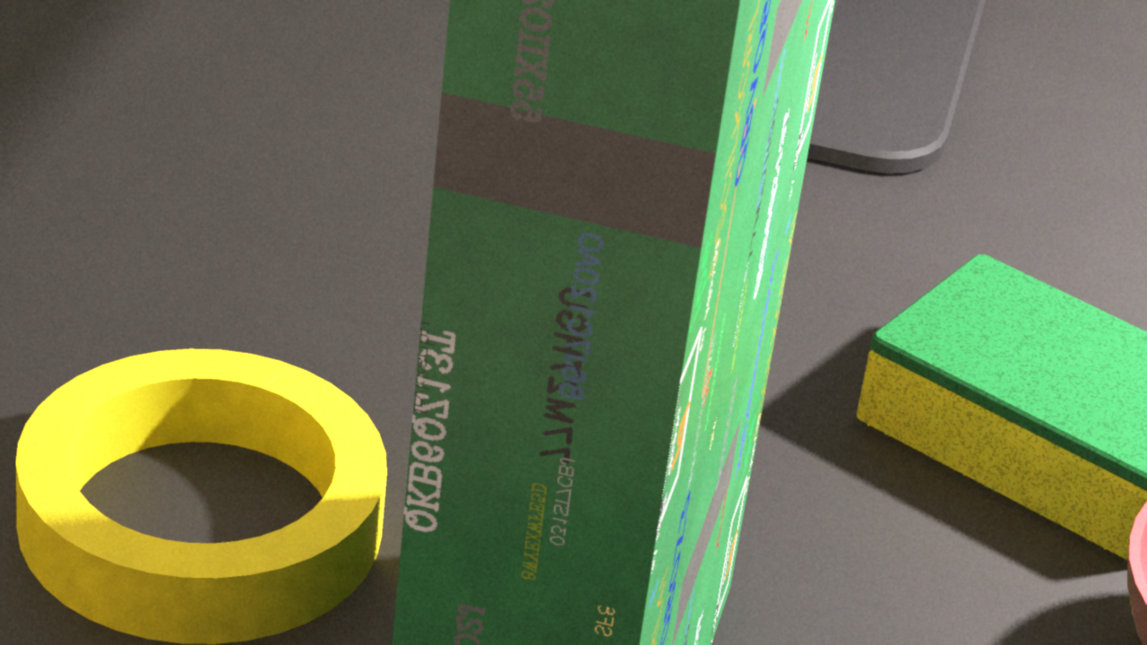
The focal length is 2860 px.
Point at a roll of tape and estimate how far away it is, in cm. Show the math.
Position in the image: (200, 574)
Endpoints: (16, 496), (383, 496)
Apparent span = 383 - 16 = 367 px
Physical span ≈ 10.3 cm
Depth = focal length × physical span / apparent span = 2860 × 10.3 / 367 = 80.3 cm
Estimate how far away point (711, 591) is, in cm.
76.5
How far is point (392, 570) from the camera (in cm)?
82.3
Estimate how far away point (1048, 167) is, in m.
1.044
